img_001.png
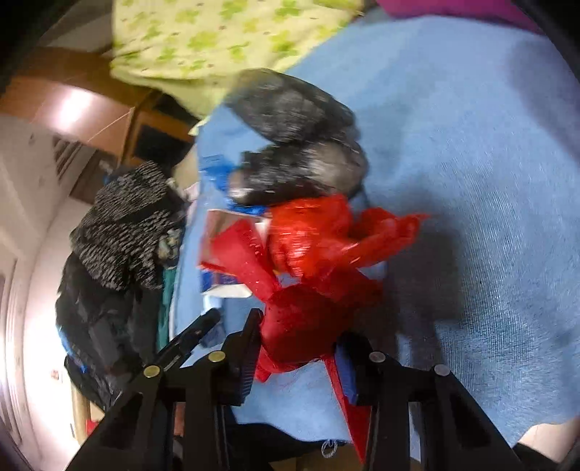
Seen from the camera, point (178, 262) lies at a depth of 60.7 centimeters.
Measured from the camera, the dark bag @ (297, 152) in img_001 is 12.7 centimeters away.
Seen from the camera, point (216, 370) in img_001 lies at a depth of 6.9 centimeters.
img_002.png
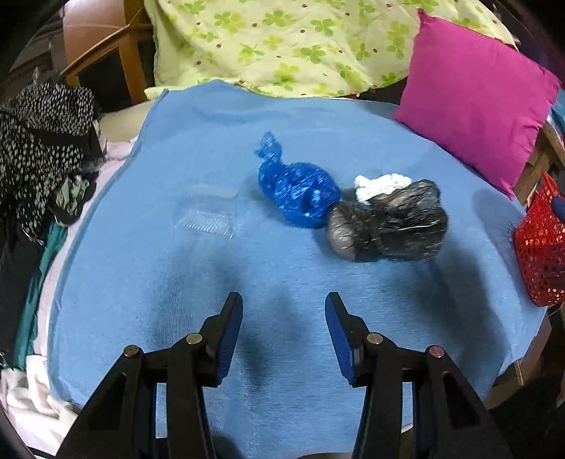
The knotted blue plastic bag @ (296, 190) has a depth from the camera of 20.7 centimeters.
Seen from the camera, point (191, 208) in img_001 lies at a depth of 70.7 centimeters.
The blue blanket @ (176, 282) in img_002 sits 21.0 centimeters from the camera.
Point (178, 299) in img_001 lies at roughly 48.7 centimeters from the camera.
